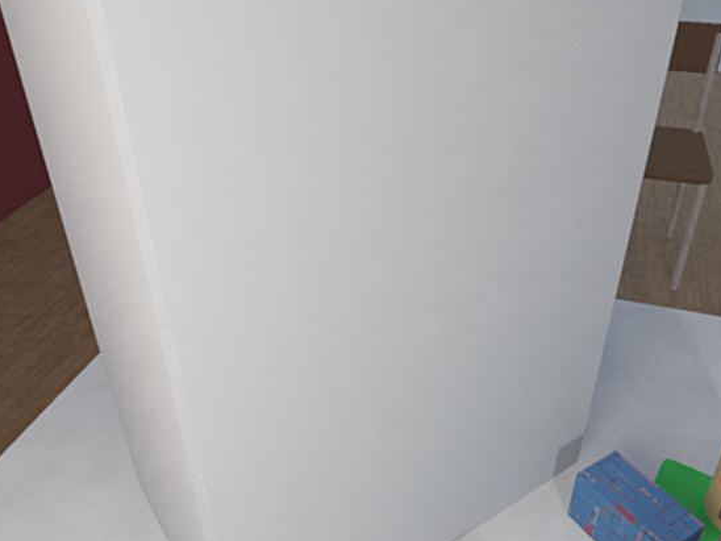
Find the distance between the box at (633, 519) and the camera. [inches] Number only.
30.2
Along the viewing direction, how far away is point (563, 415)? [inches] Number only.
33.2
How far away does point (659, 413) sit from the point where this was shot? [inches] Number only.
39.4
Between point (413, 367) and point (671, 483), which is further from where the shot was taken?
point (671, 483)
